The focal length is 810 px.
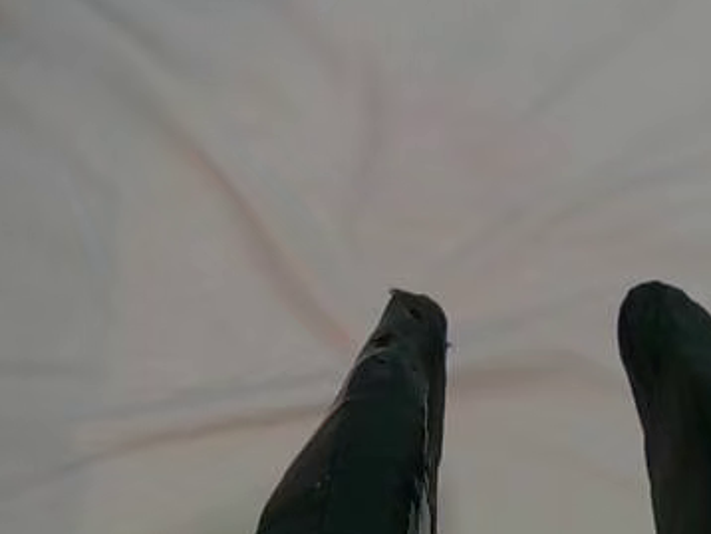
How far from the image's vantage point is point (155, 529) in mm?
377

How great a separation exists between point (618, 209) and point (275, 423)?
7.93 inches

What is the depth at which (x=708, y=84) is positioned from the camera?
1.423 ft

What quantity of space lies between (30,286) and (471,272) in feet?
0.779

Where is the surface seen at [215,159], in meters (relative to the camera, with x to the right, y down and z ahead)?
(-0.079, -0.061, 0.476)

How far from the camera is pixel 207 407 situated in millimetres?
400

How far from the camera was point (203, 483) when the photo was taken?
0.383 m

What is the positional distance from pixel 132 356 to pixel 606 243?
0.245m

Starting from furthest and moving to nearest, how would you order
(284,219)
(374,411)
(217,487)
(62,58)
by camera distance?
1. (62,58)
2. (284,219)
3. (217,487)
4. (374,411)

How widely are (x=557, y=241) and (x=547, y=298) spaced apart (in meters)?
0.033

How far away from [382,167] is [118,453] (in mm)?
197

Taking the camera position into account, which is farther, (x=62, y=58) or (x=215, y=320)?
(x=62, y=58)

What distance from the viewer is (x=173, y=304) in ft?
1.419

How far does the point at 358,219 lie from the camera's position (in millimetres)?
435

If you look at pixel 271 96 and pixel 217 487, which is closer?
pixel 217 487

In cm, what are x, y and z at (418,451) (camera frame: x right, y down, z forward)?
(0.6, 1.7, 7.4)

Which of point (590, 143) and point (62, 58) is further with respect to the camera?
point (62, 58)

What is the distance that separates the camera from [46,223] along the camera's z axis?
1.569 ft

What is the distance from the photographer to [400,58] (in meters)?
0.488

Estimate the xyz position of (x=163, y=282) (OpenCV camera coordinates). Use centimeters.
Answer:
(-9.9, 0.8, 44.1)

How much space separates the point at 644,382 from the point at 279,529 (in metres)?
0.048

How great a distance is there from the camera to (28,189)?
49.4cm

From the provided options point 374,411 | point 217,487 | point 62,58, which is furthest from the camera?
point 62,58
